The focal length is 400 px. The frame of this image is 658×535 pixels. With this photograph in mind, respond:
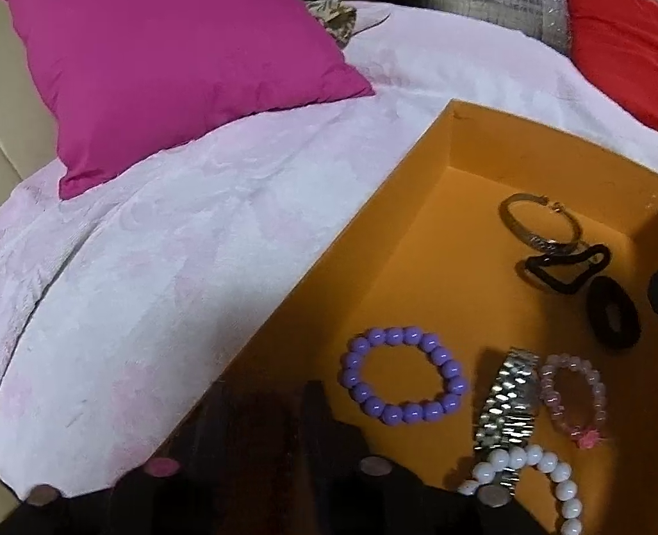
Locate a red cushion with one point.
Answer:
(642,51)

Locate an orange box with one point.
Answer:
[450,128]

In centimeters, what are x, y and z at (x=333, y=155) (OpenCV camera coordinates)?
(0.6, -9.7, 33.1)

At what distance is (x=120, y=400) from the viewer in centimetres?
18.3

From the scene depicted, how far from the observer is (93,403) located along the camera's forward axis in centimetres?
18.3

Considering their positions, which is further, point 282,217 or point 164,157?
point 164,157

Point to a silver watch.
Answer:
(507, 403)

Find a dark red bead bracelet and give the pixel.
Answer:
(257, 468)

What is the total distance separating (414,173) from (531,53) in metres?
0.476

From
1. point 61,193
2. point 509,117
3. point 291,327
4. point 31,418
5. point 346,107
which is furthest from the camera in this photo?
point 346,107

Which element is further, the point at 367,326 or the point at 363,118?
the point at 363,118

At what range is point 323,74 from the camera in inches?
16.97

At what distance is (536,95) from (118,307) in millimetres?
560

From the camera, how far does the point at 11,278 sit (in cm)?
25.8

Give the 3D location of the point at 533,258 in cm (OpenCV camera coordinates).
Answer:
(12.7, -0.7, 22.1)

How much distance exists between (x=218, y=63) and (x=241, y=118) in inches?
2.68

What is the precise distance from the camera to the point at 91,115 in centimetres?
31.1

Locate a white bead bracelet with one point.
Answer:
(542, 484)

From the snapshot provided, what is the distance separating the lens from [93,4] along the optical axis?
0.304 m

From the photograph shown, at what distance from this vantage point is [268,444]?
15.1 cm

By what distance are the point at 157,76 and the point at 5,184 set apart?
0.213 metres

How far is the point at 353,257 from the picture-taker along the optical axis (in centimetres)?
18.7

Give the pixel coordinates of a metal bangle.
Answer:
(542, 224)
